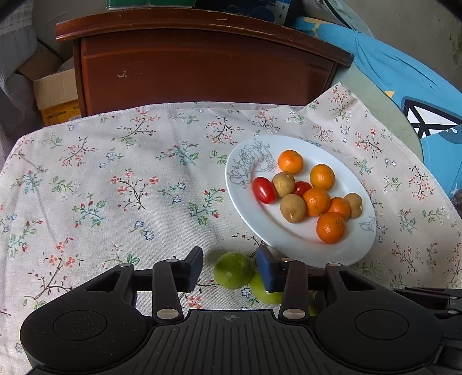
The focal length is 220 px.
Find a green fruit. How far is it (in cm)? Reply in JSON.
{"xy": [233, 270], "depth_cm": 15.0}
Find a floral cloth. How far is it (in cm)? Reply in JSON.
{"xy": [97, 193], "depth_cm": 19.3}
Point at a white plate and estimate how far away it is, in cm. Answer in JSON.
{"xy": [254, 158], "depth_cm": 26.4}
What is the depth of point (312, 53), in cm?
29.7
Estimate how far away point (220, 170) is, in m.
0.25
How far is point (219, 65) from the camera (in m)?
0.28
